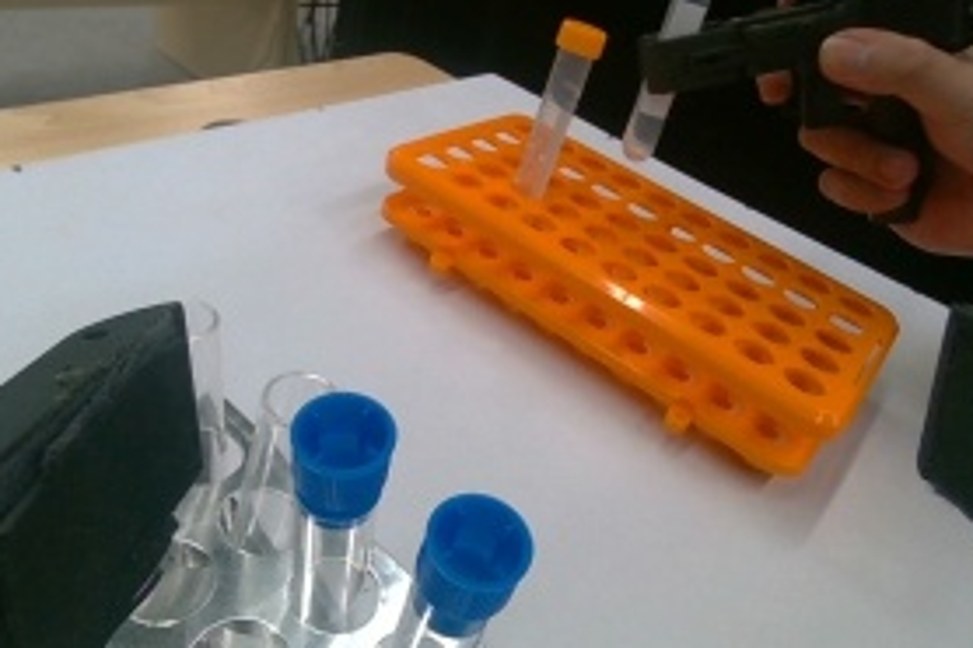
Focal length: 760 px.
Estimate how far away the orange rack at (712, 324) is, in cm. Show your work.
True size ≈ 23.6 cm
Edge pixels: (391, 158), (852, 409)
Size in pixels = √((852 - 391)² + (409 - 158)²) = 525 px
Distance = focal length · true size / size in pixels = 760 · 23.6 / 525 = 34.2 cm
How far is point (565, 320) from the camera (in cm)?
34.9
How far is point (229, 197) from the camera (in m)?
0.403
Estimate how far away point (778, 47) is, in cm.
31.9
